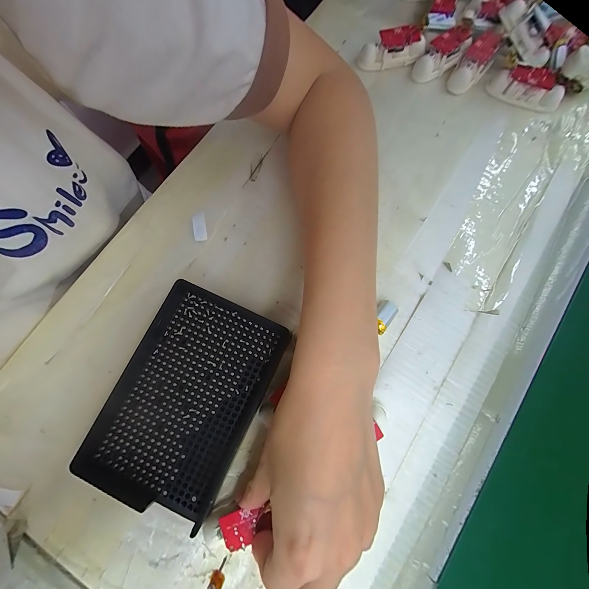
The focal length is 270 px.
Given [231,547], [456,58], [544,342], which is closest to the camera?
[231,547]

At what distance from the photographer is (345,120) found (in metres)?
0.185

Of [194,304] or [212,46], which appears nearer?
[212,46]

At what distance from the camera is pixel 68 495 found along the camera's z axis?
18.5 centimetres

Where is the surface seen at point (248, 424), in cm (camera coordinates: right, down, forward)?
(-3.4, 9.7, 19.7)

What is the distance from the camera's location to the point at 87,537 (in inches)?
7.11

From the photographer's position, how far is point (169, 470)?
176mm

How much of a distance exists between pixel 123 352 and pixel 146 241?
92 millimetres

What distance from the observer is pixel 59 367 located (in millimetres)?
202

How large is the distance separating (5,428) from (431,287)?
1.111 ft

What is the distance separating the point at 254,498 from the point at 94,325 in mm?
174

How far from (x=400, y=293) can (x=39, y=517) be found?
302mm

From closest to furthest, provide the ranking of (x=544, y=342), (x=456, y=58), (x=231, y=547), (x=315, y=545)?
(x=315, y=545), (x=231, y=547), (x=544, y=342), (x=456, y=58)

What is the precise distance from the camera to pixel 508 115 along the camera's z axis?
239 mm

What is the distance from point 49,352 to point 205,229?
0.152m

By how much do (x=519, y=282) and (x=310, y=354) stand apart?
193 mm

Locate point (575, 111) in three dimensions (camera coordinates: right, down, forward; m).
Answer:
(0.245, -0.159, 0.231)

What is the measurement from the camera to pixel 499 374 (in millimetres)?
199

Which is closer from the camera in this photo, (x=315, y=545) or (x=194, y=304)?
(x=315, y=545)

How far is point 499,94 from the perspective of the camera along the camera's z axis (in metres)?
0.237

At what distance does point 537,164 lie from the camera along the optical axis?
9.04 inches

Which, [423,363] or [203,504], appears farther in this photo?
[423,363]

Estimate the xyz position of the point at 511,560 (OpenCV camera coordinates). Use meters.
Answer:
(0.280, 0.342, 0.341)
